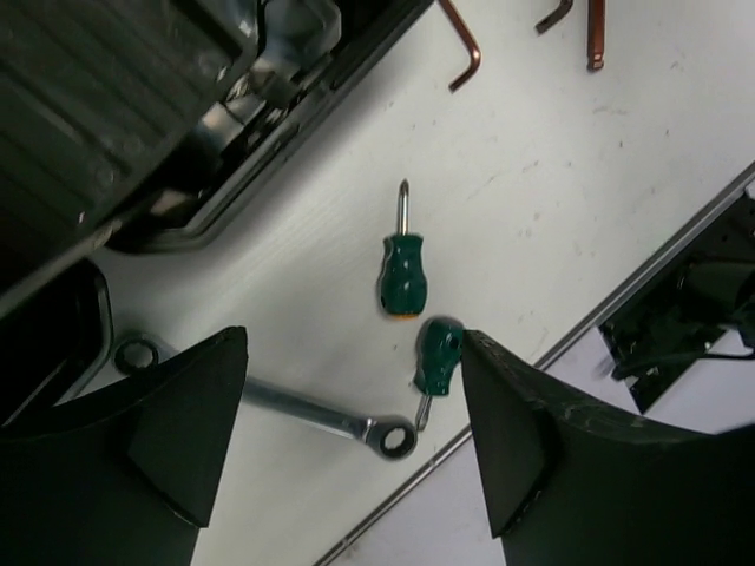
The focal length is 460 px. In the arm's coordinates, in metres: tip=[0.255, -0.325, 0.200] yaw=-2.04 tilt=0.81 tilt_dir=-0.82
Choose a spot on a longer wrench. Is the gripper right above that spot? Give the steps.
Longer wrench: at (389, 435)
Going straight down, the gripper lands at: (273, 278)
Offset right in the picture ≈ 0.088 m
Offset up in the picture ≈ -0.131 m
Picture right, in the arm's axes = (cos(yaw), sin(yaw)) = (cos(-2.04), sin(-2.04)) = (-0.452, -0.892)
Picture up, in the arm's axes = (-sin(yaw), cos(yaw)) = (0.892, -0.452)
Move = offset right · picture right + offset up · picture up = 0.088 · (-0.452, -0.892) + (-0.131) · (0.892, -0.452) = (-0.157, -0.019) m
New position = tip + move = (0.255, -0.325) + (-0.157, -0.019) = (0.098, -0.344) m
Distance to move = √((-0.157)² + (-0.019)²) = 0.158 m
Lined up (within 0.02 m)? 0.158 ≥ 0.02, so no
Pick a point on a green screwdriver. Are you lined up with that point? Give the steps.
Green screwdriver: at (402, 277)
Going straight down, the gripper lands at: (273, 278)
Offset right in the picture ≈ 0.085 m
Offset up in the picture ≈ 0.000 m
Picture right, in the arm's axes = (cos(yaw), sin(yaw)) = (cos(-2.04), sin(-2.04)) = (-0.452, -0.892)
Picture up, in the arm's axes = (-sin(yaw), cos(yaw)) = (0.892, -0.452)
Move = offset right · picture right + offset up · picture up = 0.085 · (-0.452, -0.892) + 0.000 · (0.892, -0.452) = (-0.038, -0.076) m
New position = tip + move = (0.255, -0.325) + (-0.038, -0.076) = (0.217, -0.401) m
Distance to move = √((-0.038)² + (-0.076)²) = 0.085 m
Lined up (within 0.02 m)? 0.085 ≥ 0.02, so no
